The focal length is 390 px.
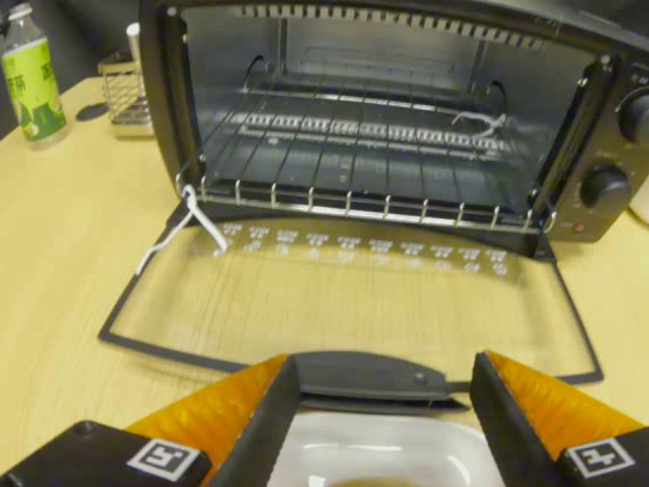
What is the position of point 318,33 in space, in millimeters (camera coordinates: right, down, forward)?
(-15, -255, 358)

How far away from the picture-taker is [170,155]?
0.238m

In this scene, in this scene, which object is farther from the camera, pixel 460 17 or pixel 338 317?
pixel 338 317

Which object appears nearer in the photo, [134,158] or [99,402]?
[99,402]

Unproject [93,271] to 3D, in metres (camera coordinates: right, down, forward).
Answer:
(-0.173, 0.026, 0.252)

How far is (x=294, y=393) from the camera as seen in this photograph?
14.4 cm

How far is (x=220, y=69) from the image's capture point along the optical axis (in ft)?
0.807

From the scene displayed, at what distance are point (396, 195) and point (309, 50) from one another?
24.2 centimetres

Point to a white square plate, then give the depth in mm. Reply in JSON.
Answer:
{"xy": [465, 480], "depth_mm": 139}

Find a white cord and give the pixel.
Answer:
(206, 223)

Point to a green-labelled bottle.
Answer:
[32, 78]

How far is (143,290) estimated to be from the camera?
9.48 inches

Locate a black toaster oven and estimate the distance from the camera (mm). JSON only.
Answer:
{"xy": [635, 124], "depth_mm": 156}

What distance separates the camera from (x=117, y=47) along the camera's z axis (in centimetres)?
51.7

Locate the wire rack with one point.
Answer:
(363, 167)

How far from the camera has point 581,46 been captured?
14.1 cm

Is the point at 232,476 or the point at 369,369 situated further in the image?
the point at 369,369

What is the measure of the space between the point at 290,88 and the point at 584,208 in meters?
0.301

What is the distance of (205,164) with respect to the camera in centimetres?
25.7

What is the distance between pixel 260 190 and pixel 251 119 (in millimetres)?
104

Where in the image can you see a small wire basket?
[124, 93]

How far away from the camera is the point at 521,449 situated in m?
0.079

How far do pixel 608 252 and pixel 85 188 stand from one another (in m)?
0.489
